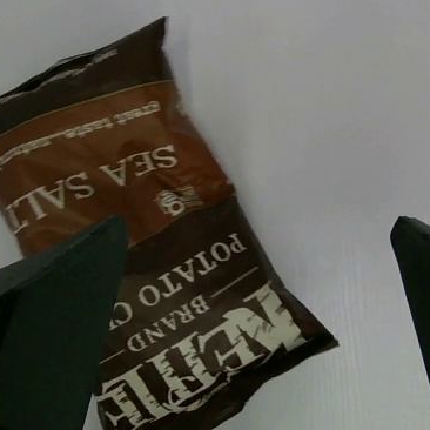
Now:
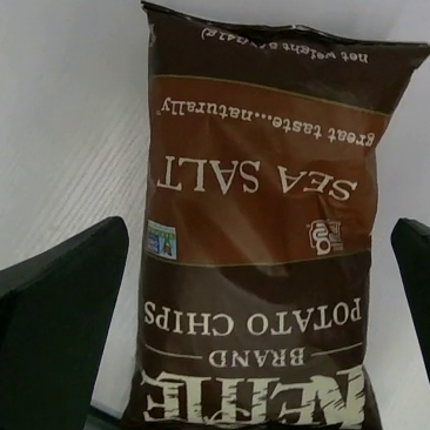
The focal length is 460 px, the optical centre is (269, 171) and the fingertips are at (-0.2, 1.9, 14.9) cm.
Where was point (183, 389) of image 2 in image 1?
[128, 388]
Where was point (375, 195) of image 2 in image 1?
[204, 147]
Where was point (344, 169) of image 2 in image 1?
[152, 139]
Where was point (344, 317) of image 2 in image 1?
[226, 253]
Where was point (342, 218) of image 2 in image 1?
[188, 181]
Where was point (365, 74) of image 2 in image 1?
[122, 62]
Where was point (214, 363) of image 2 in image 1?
[136, 349]
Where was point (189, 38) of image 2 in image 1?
out of view
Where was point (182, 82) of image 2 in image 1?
out of view
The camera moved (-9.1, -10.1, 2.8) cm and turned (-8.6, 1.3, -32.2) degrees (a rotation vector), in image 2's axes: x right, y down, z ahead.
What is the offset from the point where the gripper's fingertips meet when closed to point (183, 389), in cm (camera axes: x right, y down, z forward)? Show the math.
Same point in image 1: (128, 388)
Lens distortion: small
Corrected for the turn = (128, 388) rotated by (8.6, -1.3, 32.2) degrees = (50, 208)
Shift in y = 208 − 389 = -181 px
Pixels from centre = 208 − 171 = 37 px
Depth = (focal length × move down − pixels from centre × move ahead) / shift = (460 × (-10.1) − 37 × 2.8) / (-181) = (-4646 − 103.6) / (-181) = -4749.6 / (-181) = 26.2 cm
Right of the camera ≈ -4.9 cm
Down from the camera ≈ 12.6 cm
Offset = (right, down, depth) − fingertips = (-4.9, 12.6, 26.2) − (-0.2, 1.9, 14.9) = (-4.7, 10.7, 11.3) cm
If I closed now, would that point be between the fingertips? no
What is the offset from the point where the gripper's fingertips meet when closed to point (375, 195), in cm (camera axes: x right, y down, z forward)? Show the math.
Same point in image 1: (204, 147)
Lens distortion: small
Corrected for the turn = (204, 147) rotated by (8.6, -1.3, 32.2) degrees = (235, 45)
Shift in y = 45 − 195 = -150 px
Pixels from centre = 45 − 171 = -126 px
Depth = (focal length × move down − pixels from centre × move ahead) / shift = (460 × (-10.1) − (-126) × 2.8) / (-150) = (-4646 − (-352.8)) / (-150) = -4293.2 / (-150) = 28.6 cm
Right of the camera = (x − centre x) × depth / focal length = (375 − 269) × 28.6 / 460 = 6.6 cm
Down from the camera = (y − centre y) × depth / focal length = (195 − 171) × 28.6 / 460 = 1.5 cm
Offset = (right, down, depth) − fingertips = (6.6, 1.5, 28.6) − (-0.2, 1.9, 14.9) = (6.8, -0.4, 13.7) cm
If I closed now, would that point be between the fingertips? no
